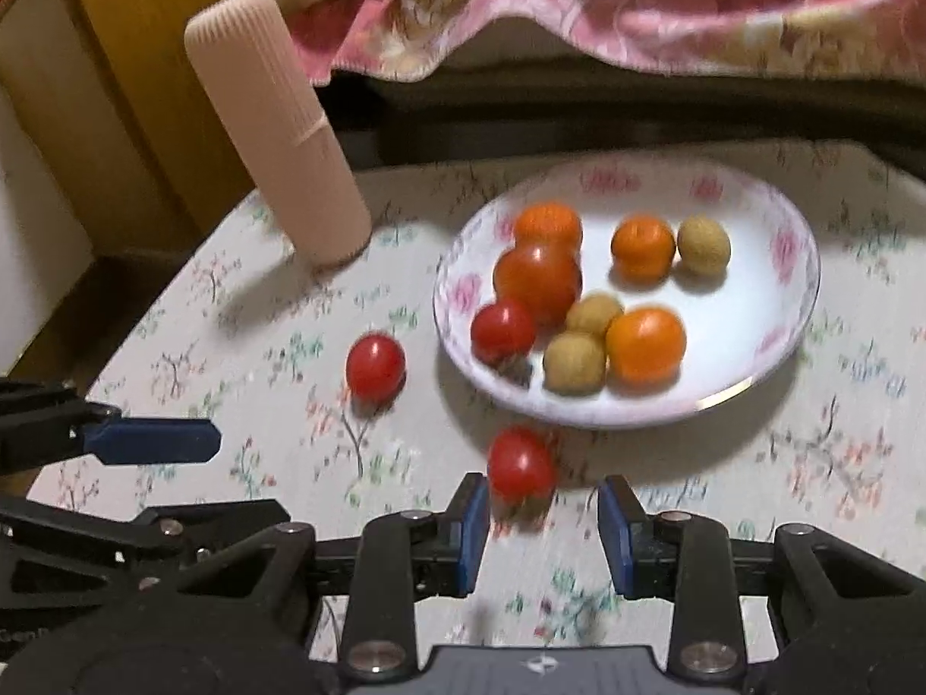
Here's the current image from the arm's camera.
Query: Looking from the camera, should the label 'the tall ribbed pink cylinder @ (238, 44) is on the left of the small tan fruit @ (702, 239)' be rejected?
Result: no
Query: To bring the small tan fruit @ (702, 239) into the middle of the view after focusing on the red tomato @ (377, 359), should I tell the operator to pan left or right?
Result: right
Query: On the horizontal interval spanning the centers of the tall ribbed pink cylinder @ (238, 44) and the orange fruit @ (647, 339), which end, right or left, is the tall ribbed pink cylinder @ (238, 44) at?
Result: left
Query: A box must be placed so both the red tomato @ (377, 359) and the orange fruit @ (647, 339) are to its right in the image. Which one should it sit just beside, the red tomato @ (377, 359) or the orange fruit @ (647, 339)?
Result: the red tomato
